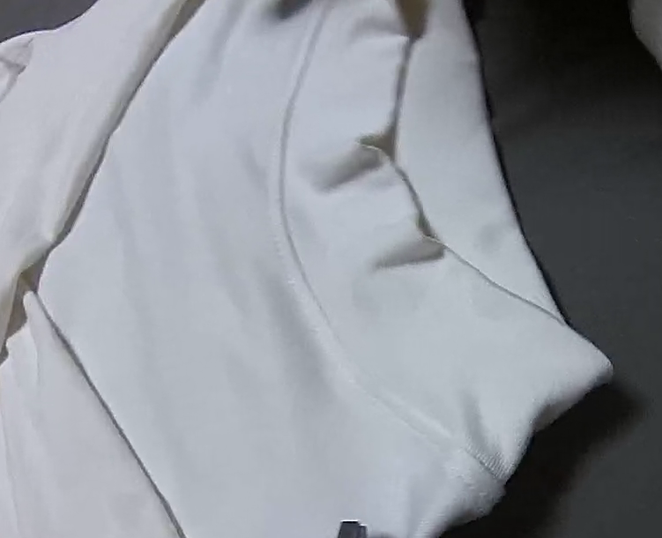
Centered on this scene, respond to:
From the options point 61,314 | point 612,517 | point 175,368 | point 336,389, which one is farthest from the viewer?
point 61,314

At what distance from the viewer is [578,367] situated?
0.469ft

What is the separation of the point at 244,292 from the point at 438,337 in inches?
2.79

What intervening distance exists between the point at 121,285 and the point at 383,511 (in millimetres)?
146

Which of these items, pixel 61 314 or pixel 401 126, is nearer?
pixel 401 126

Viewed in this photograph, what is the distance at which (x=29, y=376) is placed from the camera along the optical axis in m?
0.262

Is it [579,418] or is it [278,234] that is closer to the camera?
[579,418]

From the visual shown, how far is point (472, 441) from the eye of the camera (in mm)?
146

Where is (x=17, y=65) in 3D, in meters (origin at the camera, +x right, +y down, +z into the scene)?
(-0.198, -0.134, 0.372)

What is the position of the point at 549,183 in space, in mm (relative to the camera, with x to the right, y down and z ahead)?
(61, -25, 180)

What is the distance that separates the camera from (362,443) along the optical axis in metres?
0.168

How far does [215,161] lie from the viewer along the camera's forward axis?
9.53 inches

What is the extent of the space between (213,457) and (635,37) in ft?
0.600

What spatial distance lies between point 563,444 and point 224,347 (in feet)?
0.358

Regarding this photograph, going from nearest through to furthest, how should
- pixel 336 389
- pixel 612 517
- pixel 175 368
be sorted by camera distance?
pixel 612 517, pixel 336 389, pixel 175 368

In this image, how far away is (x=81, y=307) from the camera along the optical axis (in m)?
0.259

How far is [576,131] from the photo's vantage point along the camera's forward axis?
18.0 centimetres

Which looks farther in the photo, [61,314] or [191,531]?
[61,314]

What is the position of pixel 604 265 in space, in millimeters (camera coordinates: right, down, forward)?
(71, -3, 164)

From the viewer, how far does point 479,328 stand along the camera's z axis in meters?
0.165

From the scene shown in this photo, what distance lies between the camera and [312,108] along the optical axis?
225 millimetres

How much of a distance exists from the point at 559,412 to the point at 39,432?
0.206 meters

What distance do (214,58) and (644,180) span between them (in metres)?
0.178
